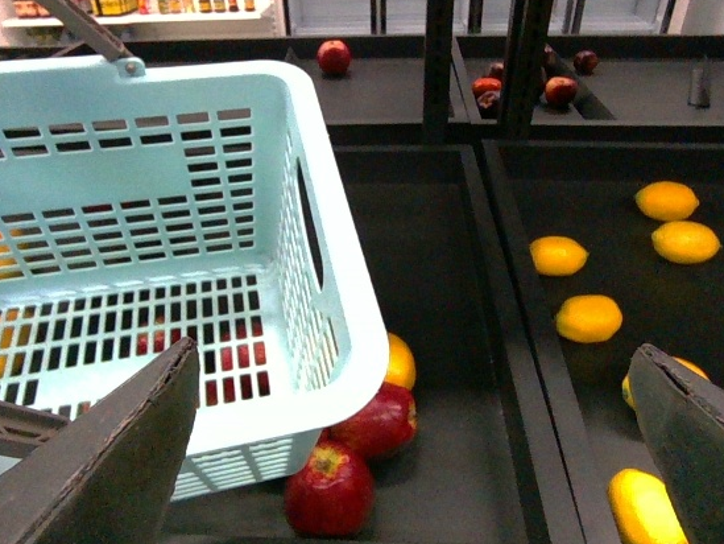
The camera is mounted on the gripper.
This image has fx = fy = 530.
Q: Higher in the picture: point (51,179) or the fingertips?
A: point (51,179)
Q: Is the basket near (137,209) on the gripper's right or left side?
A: left
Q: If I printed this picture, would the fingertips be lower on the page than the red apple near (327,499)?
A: no
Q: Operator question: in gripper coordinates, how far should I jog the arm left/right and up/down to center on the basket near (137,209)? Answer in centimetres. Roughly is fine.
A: left by 20, down by 12
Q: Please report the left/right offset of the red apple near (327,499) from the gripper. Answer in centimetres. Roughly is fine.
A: left by 4
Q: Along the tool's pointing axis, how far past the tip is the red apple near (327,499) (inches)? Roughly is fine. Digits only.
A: 7
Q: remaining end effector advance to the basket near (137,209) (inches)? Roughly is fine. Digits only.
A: 12
